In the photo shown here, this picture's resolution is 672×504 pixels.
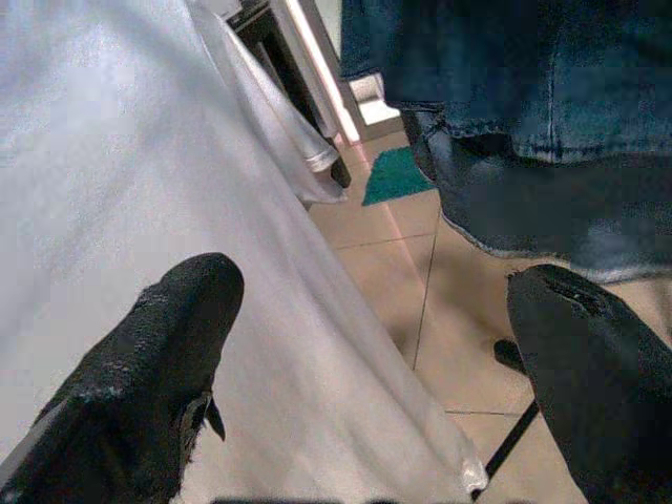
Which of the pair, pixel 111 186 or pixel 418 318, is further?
pixel 418 318

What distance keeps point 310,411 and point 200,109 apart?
224 millimetres

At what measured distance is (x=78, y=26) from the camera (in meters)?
0.22

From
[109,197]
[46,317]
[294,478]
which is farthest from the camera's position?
[294,478]

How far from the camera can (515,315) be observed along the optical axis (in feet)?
0.33

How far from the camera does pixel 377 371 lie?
1.474 ft

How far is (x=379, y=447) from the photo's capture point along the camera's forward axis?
380 mm

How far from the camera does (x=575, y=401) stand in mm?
75

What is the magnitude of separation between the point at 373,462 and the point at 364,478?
0.73 inches

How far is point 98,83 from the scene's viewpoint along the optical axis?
219mm

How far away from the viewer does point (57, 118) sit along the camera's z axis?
0.630 ft

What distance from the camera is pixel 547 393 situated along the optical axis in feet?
0.28

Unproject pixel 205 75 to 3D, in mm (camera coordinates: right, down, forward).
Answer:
(-97, -129, 311)

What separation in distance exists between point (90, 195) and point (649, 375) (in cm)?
21.3

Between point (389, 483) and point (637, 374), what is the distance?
371mm

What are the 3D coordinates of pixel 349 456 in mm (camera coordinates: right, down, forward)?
(8, 161, 338)

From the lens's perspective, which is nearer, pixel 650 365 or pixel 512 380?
pixel 650 365

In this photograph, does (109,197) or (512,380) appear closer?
(109,197)

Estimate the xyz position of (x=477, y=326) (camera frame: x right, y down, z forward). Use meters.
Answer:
(0.310, 0.167, 0.966)

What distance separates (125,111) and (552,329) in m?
0.23

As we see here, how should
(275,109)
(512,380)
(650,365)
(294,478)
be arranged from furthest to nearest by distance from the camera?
(512,380)
(275,109)
(294,478)
(650,365)

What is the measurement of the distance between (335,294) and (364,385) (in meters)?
0.09

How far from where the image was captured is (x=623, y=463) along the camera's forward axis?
64 mm
